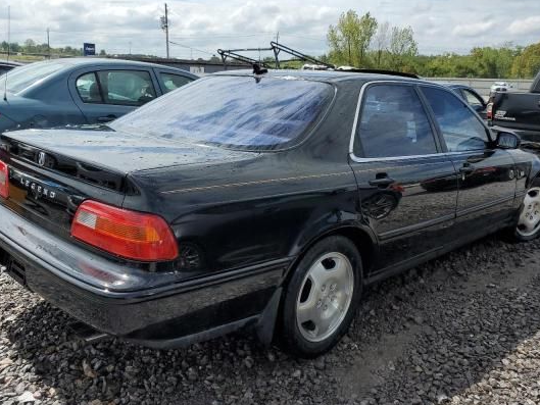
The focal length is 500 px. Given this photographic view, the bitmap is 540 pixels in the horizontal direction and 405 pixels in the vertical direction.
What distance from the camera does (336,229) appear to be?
2.62 meters

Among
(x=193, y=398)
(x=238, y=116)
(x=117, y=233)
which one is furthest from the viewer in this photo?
(x=238, y=116)

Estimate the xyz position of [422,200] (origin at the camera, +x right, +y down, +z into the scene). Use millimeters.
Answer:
(970, -14, 3213)

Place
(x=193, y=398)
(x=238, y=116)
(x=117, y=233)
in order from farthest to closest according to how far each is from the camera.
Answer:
1. (x=238, y=116)
2. (x=193, y=398)
3. (x=117, y=233)

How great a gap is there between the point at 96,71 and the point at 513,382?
4.88 m

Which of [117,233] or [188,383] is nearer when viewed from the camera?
[117,233]

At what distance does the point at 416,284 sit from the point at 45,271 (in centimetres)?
262

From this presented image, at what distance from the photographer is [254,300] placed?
7.69ft

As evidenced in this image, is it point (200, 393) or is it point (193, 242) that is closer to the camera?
point (193, 242)

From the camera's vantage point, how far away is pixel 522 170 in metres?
4.36

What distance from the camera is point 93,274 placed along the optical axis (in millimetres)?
2055

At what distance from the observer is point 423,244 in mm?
3361

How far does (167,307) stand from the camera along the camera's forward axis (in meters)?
2.03

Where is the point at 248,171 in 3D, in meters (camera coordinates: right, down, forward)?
(-0.10, -0.14, 2.31)

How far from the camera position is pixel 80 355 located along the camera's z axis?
2.67 m

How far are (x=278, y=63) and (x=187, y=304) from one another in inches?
144

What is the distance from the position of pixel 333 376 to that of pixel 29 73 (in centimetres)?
474

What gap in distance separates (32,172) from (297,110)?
1403 mm

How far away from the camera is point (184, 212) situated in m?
2.04

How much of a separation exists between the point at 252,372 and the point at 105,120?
12.2 ft

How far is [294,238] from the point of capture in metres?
2.41

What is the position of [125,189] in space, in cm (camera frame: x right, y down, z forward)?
(-58, -5, 203)

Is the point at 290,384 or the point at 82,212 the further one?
the point at 290,384
